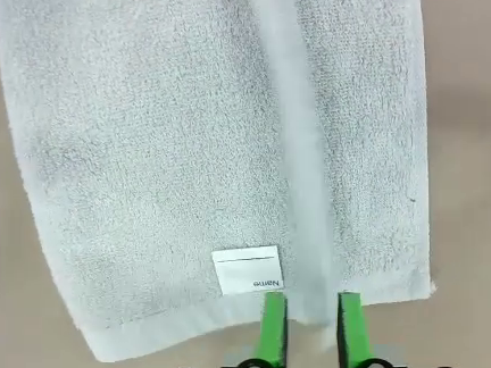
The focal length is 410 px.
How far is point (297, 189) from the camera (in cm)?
18.6
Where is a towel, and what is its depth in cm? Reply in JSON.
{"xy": [214, 93], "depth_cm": 17.0}
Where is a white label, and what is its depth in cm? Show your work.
Pixel: (249, 269)
Endpoints: (216, 273), (280, 266)
Apparent span = √((280 - 216)² + (273 - 266)²) = 64 px
Real span ≈ 3.2 cm
Distance from the camera = focal length · real span / apparent span = 410 · 3.2 / 64 = 20.5 cm
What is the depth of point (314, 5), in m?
0.16
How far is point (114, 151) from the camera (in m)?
0.18
